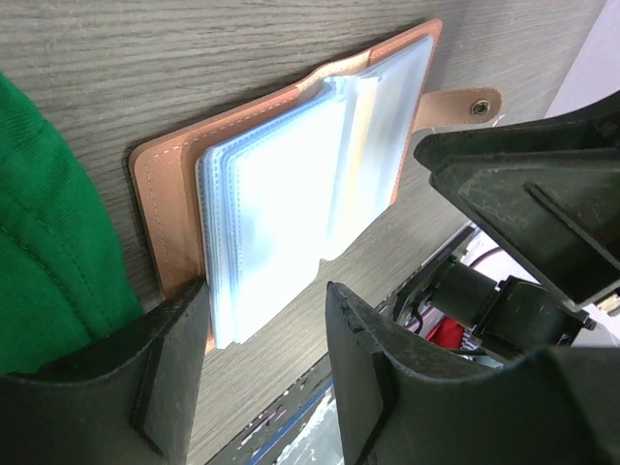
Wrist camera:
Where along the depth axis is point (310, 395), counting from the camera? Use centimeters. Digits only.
36.1

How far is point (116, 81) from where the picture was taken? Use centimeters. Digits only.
8.8

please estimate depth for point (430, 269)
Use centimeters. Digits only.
47.6

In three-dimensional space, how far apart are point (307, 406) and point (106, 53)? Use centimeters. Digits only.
34.1

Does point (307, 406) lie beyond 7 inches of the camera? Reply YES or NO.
YES.

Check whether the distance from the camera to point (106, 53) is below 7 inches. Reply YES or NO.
YES.

